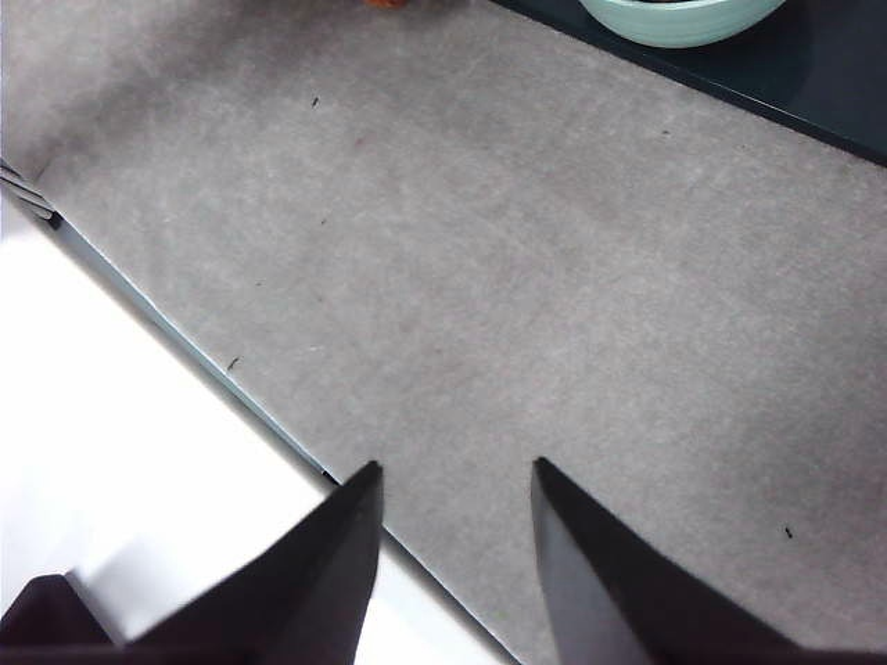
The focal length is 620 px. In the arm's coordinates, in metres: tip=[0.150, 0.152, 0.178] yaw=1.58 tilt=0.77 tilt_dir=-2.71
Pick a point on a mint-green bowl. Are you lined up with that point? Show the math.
Mint-green bowl: at (685, 24)
Where the gripper would land, going straight down: (589, 510)
Offset right in the image ≈ 0.058 m
Offset up in the image ≈ 0.182 m
Image right, in the arm's axes = (cos(yaw), sin(yaw)) = (cos(1.58), sin(1.58)) = (-0.009, 1.000)
Image up, in the arm's axes = (-sin(yaw), cos(yaw)) = (-1.000, -0.009)
Move = offset right · image right + offset up · image up = 0.058 · (-0.009, 1.000) + 0.182 · (-1.000, -0.009) = (-0.183, 0.056) m
Target = tip + move = (0.150, 0.152) + (-0.183, 0.056) = (-0.033, 0.208) m
Distance to move = √((-0.183)² + 0.056²) = 0.191 m
Lined up (within 0.02 m)? 0.191 ≥ 0.02, so no
